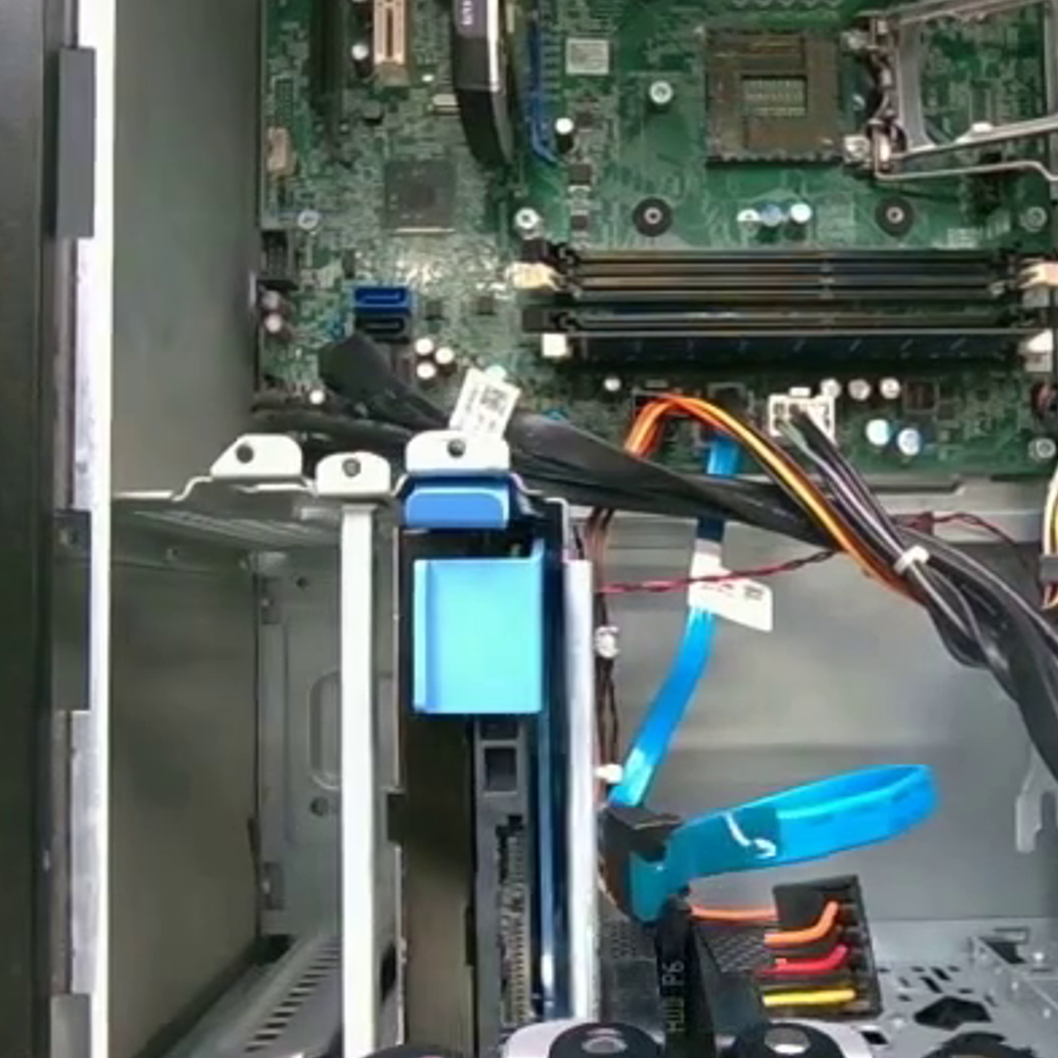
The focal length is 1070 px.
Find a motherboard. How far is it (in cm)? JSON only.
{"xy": [569, 152], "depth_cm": 32.7}
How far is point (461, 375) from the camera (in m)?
0.32
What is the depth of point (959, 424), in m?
0.33
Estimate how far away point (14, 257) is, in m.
0.17
